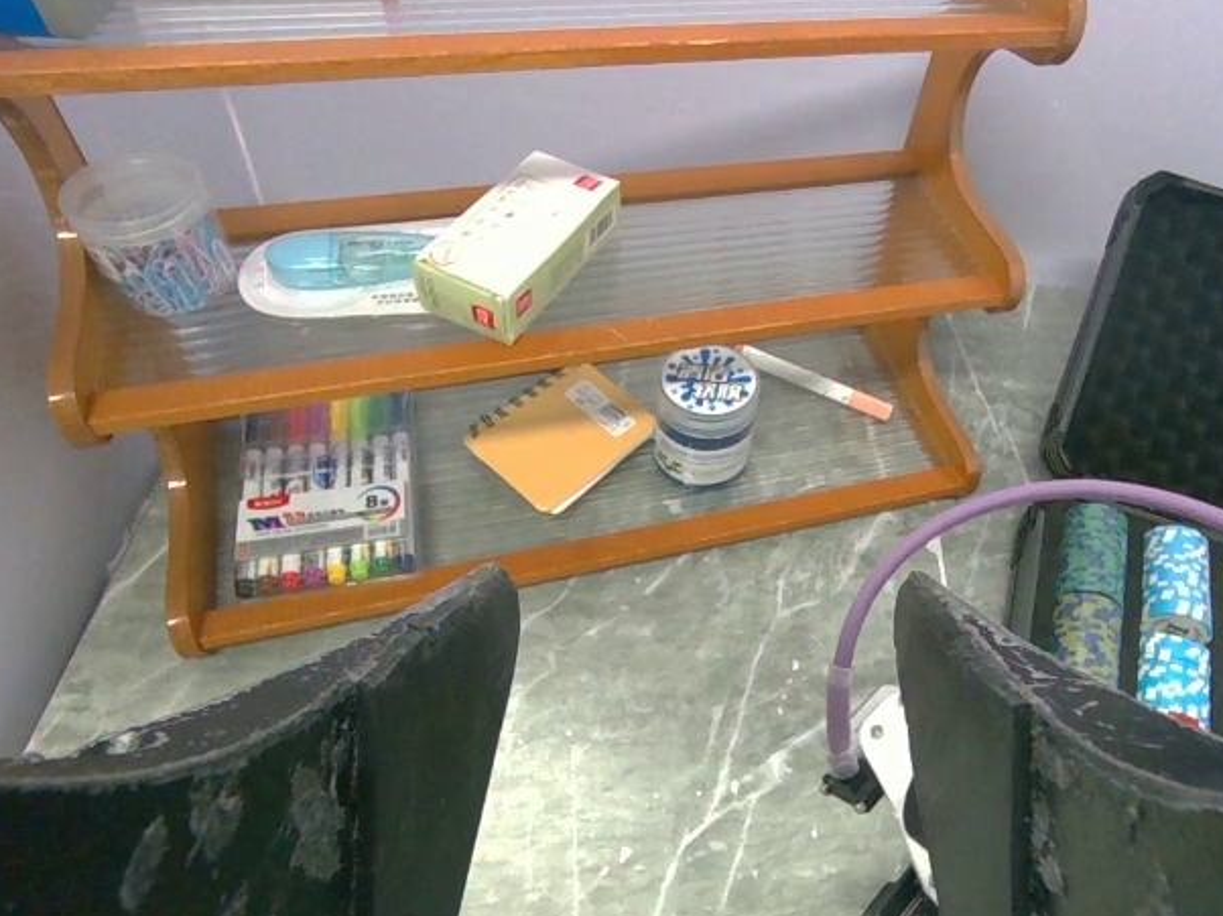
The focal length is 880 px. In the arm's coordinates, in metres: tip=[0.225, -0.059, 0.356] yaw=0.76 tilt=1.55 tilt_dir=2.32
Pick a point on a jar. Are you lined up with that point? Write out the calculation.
Jar: pixel (710, 390)
Going straight down, the gripper lands at: (643, 885)
Gap right in the image ≈ 0.021 m
Gap up in the image ≈ 0.292 m
Image right, in the arm's axes = (cos(yaw), sin(yaw)) = (cos(0.76), sin(0.76)) = (0.725, 0.689)
Image up, in the arm's axes = (-sin(yaw), cos(yaw)) = (-0.689, 0.725)
Move = gap right * image right + gap up * image up = 0.021 * (0.725, 0.689) + 0.292 * (-0.689, 0.725) = (-0.186, 0.226) m
New position = tip + move = (0.225, -0.059) + (-0.186, 0.226) = (0.039, 0.167) m
Length of the move = sqrt((-0.186)^2 + 0.226^2) = 0.293 m
Lined up (within 0.02 m)? 0.293 >= 0.02, so no
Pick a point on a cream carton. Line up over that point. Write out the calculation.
Cream carton: pixel (506, 254)
Going straight down, the gripper lands at: (643, 885)
Gap right in the image ≈ -0.090 m
Gap up in the image ≈ 0.274 m
Image right, in the arm's axes = (cos(yaw), sin(yaw)) = (cos(0.76), sin(0.76)) = (0.725, 0.689)
Image up, in the arm's axes = (-sin(yaw), cos(yaw)) = (-0.689, 0.725)
Move = gap right * image right + gap up * image up = -0.090 * (0.725, 0.689) + 0.274 * (-0.689, 0.725) = (-0.254, 0.137) m
New position = tip + move = (0.225, -0.059) + (-0.254, 0.137) = (-0.029, 0.078) m
Length of the move = sqrt((-0.254)^2 + 0.137^2) = 0.289 m
Already lined up (within 0.02 m)? 0.289 >= 0.02, so no
